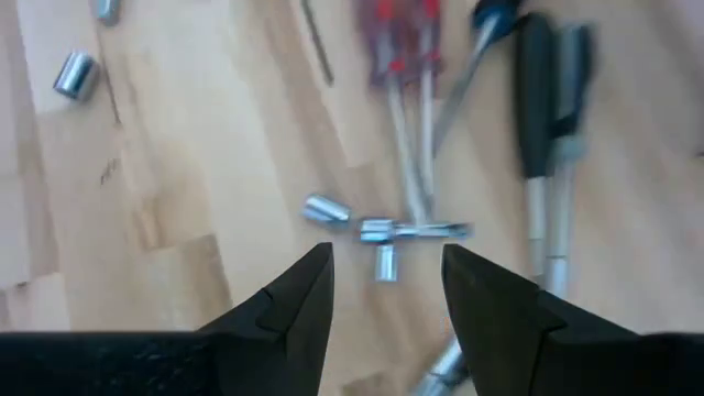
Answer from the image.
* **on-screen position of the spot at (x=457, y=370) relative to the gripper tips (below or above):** Below
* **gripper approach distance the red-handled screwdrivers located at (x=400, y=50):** 17.8 cm
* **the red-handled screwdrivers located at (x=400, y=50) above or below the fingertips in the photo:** Above
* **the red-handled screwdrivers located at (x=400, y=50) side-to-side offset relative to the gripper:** Right 2.0 cm
